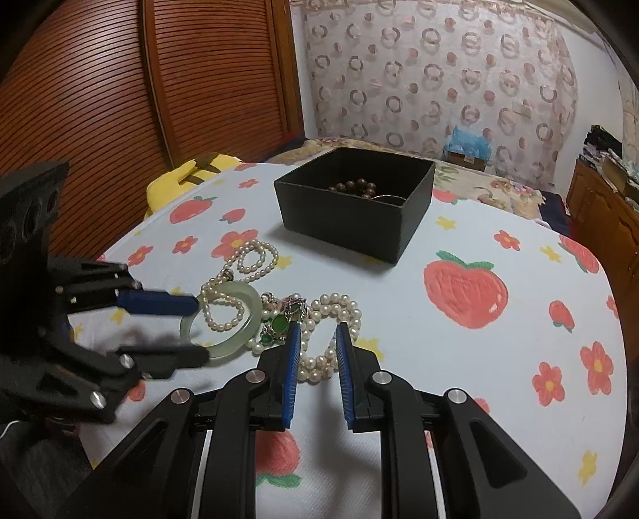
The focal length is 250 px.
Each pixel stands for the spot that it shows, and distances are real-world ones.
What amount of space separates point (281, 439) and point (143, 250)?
30.0cm

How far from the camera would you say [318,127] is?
212.1 cm

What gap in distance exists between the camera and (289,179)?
0.791ft

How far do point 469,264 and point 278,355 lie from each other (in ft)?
0.615

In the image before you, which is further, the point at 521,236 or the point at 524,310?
the point at 521,236

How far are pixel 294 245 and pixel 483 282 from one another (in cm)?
18.1

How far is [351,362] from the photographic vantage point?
0.090 metres

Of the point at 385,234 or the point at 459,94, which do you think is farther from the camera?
the point at 459,94

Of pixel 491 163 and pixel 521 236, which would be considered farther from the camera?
pixel 491 163

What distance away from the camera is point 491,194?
874 millimetres

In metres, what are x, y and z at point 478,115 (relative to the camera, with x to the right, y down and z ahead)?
(1.229, -1.186, 1.311)

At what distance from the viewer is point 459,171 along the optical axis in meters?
1.035

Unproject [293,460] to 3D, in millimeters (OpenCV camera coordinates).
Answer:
(-14, 105, 104)

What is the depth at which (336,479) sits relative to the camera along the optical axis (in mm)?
94

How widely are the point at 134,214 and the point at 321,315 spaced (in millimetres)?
921

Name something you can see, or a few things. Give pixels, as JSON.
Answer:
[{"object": "pearl strand", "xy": [340, 311]}]

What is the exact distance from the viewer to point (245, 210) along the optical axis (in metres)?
0.311

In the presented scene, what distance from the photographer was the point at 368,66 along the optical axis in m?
1.477
